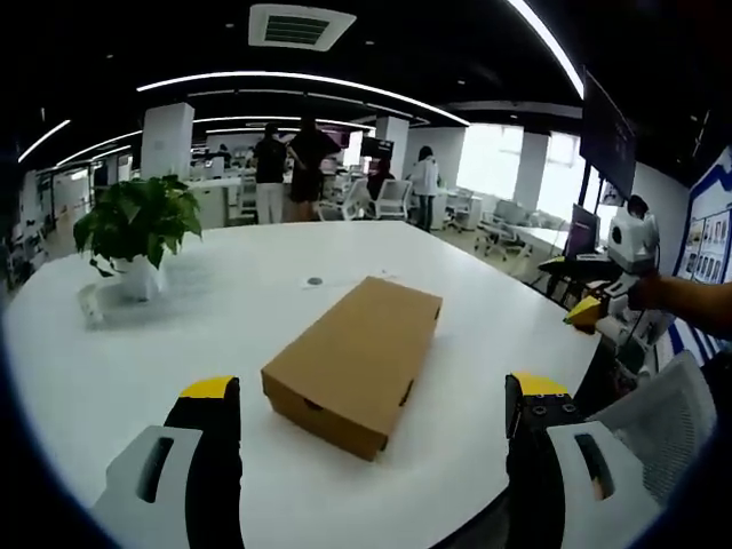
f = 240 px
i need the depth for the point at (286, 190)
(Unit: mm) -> 2786 mm
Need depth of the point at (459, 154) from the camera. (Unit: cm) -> 536.3 cm
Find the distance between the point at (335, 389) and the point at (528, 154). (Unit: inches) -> 219.2 in
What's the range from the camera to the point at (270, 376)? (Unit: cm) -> 22.9 cm
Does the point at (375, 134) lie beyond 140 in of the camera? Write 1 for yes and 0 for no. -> 1
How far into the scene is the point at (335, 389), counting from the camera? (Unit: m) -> 0.230 m
